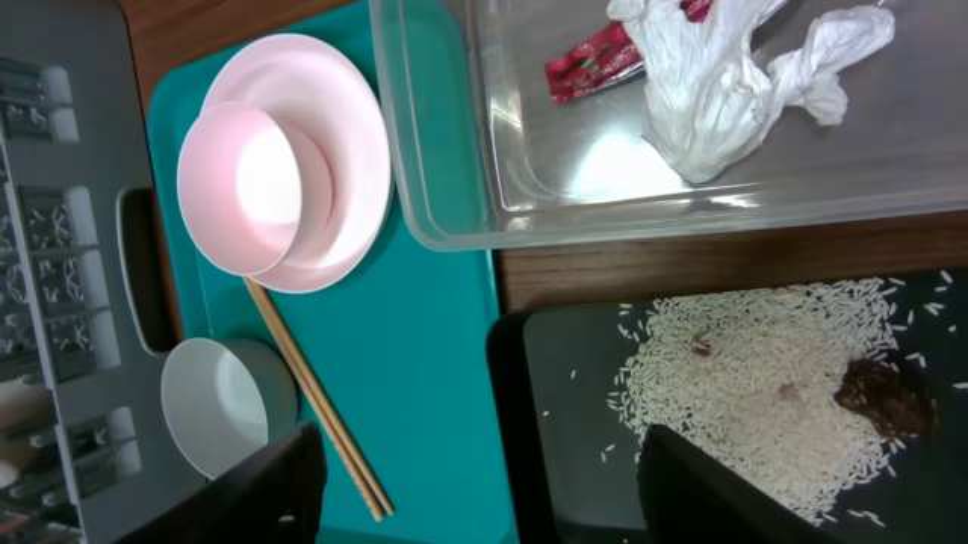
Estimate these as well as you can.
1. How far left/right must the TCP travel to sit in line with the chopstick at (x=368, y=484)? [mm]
left: 90
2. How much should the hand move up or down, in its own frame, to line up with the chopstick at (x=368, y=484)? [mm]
down: 247
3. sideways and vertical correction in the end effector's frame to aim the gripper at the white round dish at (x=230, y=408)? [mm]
left: 224, down: 222
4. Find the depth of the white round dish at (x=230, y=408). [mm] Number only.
434
